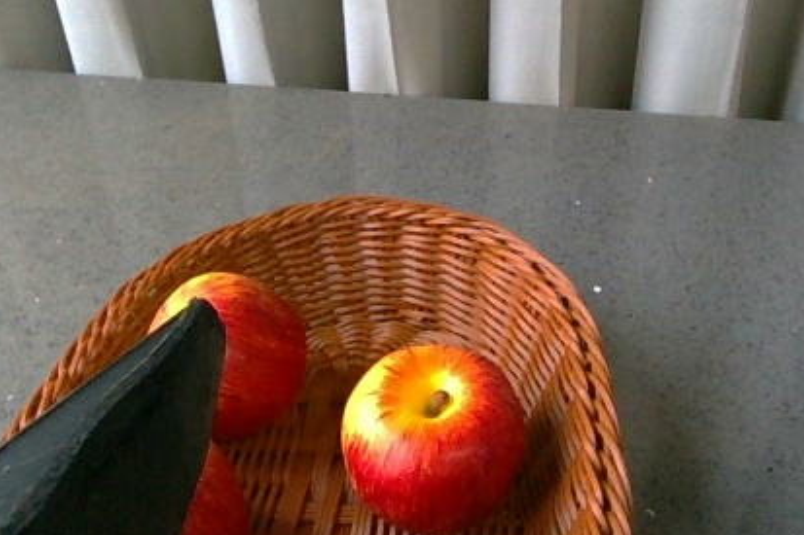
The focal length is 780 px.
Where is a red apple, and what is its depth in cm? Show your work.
Pixel: (433, 425)
Edges: (341, 439), (524, 439)
Apparent size = 524 − 341 = 183 px
Actual size ≈ 7.1 cm
Depth = focal length × actual size ÷ apparent size = 780 × 7.1 ÷ 183 = 30.3 cm
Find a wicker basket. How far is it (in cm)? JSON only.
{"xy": [386, 275], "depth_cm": 43.5}
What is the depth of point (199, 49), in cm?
77.1
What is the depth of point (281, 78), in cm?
73.3
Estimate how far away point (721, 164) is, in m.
0.610
